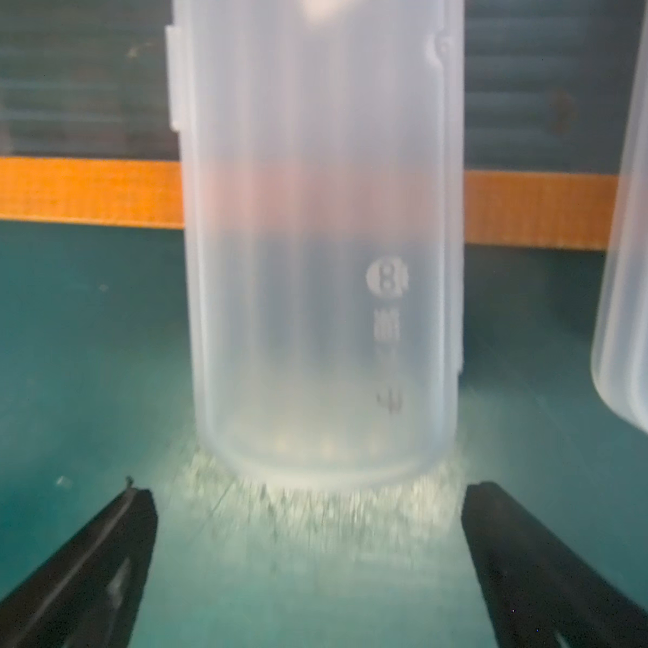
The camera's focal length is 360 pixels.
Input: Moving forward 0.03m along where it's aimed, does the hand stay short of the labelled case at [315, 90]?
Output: yes
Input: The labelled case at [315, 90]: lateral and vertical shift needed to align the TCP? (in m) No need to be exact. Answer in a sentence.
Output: The alignment correction needed for the labelled case at [315, 90] in the gripper frame is 0.00m left and 0.09m up.
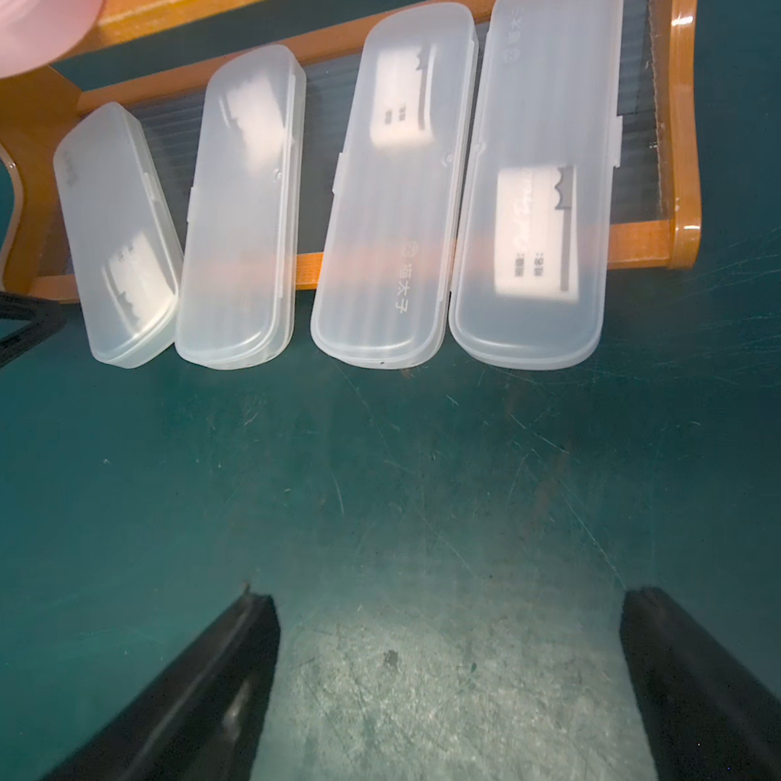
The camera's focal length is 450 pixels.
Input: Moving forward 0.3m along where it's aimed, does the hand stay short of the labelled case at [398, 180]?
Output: no
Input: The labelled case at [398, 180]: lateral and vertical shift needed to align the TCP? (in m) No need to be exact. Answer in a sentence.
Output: The alignment correction needed for the labelled case at [398, 180] in the gripper frame is 0.03m left and 0.07m up.
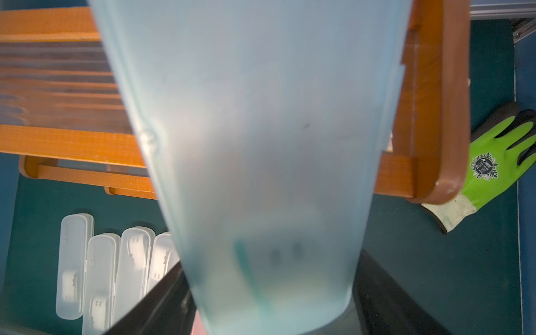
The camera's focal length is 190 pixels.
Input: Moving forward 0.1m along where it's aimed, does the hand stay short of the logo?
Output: yes
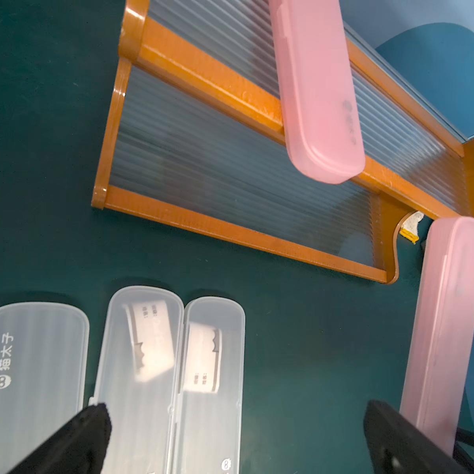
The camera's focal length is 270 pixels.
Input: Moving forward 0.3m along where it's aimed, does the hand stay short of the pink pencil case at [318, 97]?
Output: no
